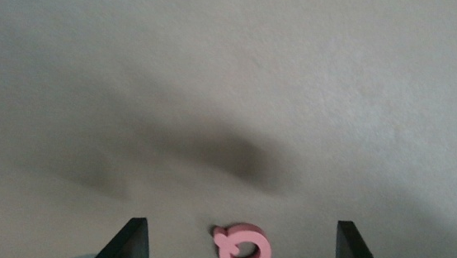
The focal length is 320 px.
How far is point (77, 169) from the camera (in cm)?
18.0
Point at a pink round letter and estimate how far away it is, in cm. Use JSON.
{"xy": [226, 239], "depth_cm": 19.3}
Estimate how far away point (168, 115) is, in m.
0.18
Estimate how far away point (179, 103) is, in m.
0.18
